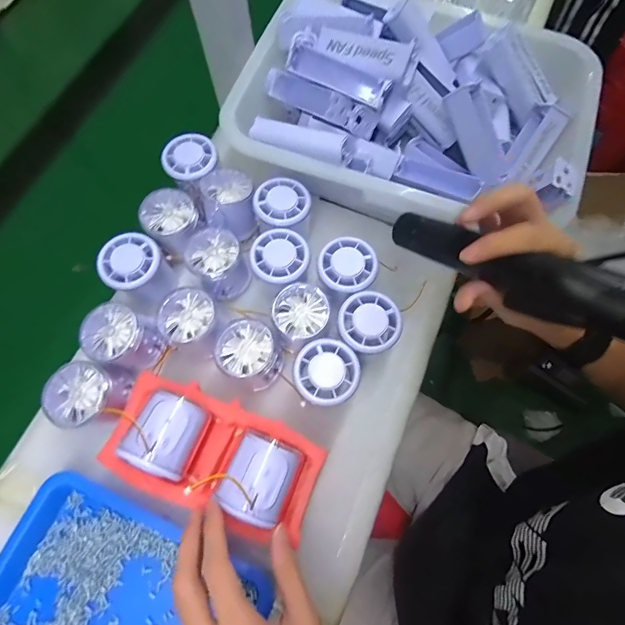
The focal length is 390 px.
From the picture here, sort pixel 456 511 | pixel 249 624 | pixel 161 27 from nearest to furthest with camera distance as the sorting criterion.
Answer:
pixel 249 624 < pixel 456 511 < pixel 161 27

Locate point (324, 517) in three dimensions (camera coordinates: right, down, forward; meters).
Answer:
(0.011, 0.182, 0.343)

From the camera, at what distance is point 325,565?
1.086 feet

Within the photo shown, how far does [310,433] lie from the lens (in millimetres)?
363

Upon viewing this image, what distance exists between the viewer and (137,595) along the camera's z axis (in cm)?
32.2

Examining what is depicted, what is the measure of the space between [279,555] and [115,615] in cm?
16.2

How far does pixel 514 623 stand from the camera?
0.913 feet

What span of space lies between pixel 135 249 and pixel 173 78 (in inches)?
16.84

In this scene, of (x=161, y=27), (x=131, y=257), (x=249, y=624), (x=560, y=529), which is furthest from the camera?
(x=161, y=27)

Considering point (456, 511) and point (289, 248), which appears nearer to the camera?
point (289, 248)

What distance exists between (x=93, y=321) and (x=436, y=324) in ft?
1.092

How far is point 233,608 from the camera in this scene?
238 millimetres

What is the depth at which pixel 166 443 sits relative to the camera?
0.997 ft

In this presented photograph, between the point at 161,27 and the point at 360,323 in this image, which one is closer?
the point at 360,323

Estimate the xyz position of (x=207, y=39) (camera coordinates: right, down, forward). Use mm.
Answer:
(-105, -275, 387)

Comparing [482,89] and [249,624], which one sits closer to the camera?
[249,624]

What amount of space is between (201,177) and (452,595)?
1.773 feet

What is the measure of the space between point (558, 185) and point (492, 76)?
15.5 centimetres

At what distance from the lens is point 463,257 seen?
0.907ft

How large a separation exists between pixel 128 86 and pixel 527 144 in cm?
60.5

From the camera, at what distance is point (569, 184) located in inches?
13.36

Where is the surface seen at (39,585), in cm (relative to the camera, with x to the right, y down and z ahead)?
(-23.1, 23.1, 32.6)

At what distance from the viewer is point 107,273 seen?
36.3 cm
